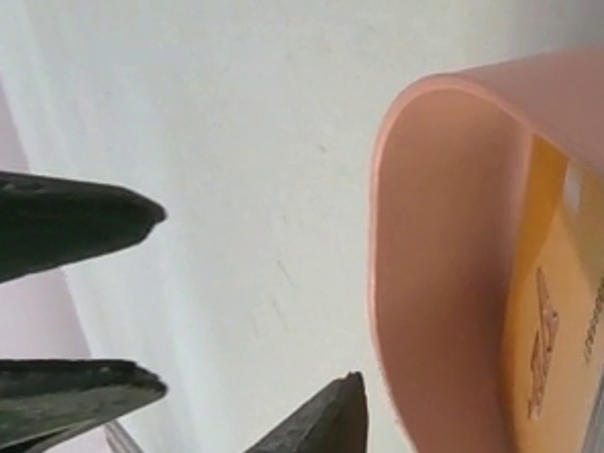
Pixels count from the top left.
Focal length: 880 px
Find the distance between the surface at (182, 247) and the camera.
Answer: 48.7 cm
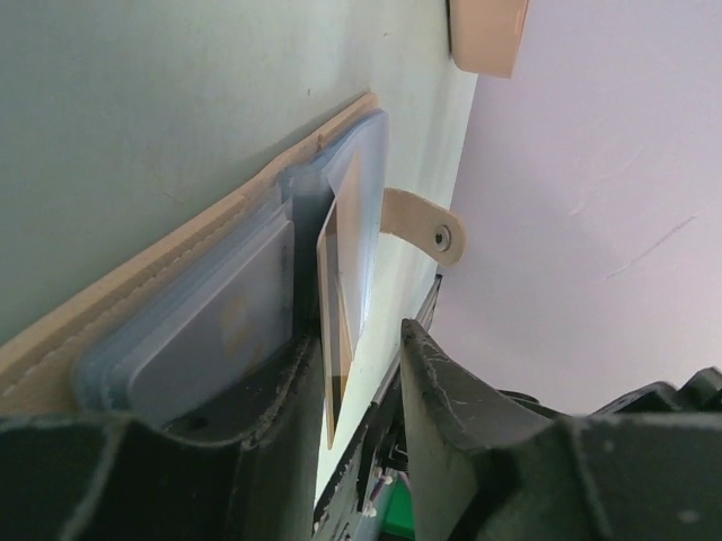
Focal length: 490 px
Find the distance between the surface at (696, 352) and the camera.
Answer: 65.7 cm
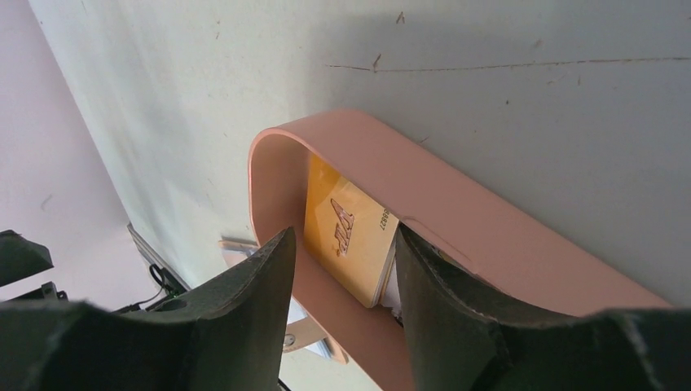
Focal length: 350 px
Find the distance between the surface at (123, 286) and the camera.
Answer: 87.1 cm
